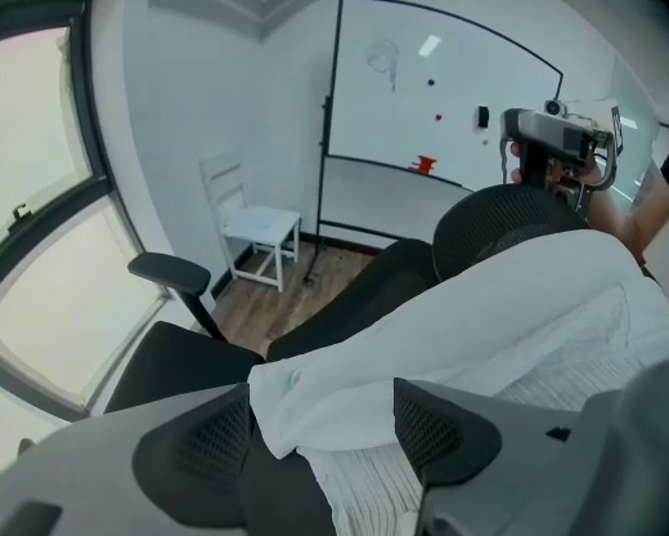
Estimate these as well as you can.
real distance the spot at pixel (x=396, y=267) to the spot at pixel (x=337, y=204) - 134.7 cm
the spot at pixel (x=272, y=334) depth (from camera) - 106.8 cm
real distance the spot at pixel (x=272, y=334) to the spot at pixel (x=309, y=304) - 32.3 cm
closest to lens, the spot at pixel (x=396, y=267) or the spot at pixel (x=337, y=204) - the spot at pixel (x=396, y=267)
